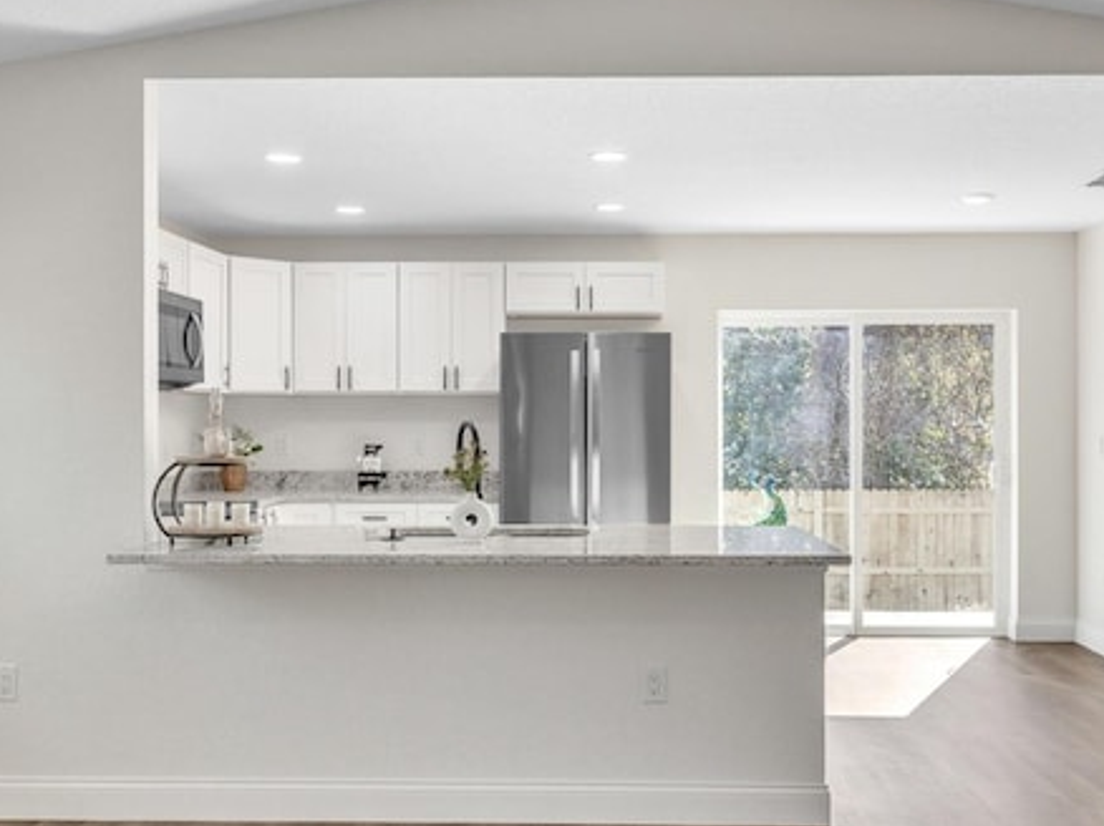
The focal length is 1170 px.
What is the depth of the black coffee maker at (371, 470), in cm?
664.5
